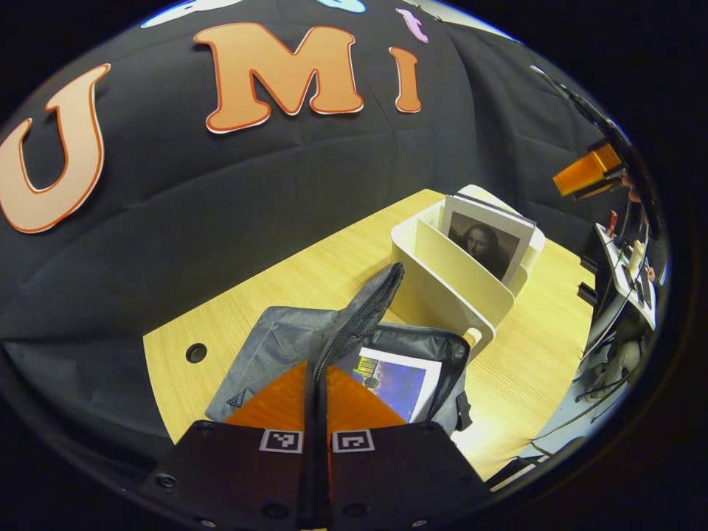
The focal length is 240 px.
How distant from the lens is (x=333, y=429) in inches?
2.71

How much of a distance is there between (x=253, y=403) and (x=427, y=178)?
3.115ft

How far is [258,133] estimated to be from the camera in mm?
351

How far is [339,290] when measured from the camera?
0.53 metres

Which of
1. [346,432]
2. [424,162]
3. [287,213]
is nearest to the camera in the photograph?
[346,432]

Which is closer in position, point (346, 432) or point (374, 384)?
point (346, 432)

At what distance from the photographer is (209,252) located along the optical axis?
0.43 meters

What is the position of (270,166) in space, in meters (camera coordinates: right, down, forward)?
(-0.159, -0.230, 0.414)

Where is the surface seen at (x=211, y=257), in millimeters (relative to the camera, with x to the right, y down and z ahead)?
(-303, -21, 438)

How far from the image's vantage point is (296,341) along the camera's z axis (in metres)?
0.38

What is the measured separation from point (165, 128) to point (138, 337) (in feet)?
1.85

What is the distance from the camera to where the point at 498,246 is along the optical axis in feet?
1.16

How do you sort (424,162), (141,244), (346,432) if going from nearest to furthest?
(346,432) < (141,244) < (424,162)

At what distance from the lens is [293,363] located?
351 mm

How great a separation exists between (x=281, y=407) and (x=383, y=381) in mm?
287

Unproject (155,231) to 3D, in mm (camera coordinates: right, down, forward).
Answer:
(-356, -75, 312)

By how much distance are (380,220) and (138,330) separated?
2.593ft

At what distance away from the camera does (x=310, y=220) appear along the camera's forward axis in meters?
0.58

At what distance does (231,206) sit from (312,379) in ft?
1.38

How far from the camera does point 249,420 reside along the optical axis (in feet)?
0.22

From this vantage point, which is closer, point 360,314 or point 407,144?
point 360,314

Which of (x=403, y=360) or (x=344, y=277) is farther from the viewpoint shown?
(x=344, y=277)

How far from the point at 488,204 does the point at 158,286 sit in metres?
0.67
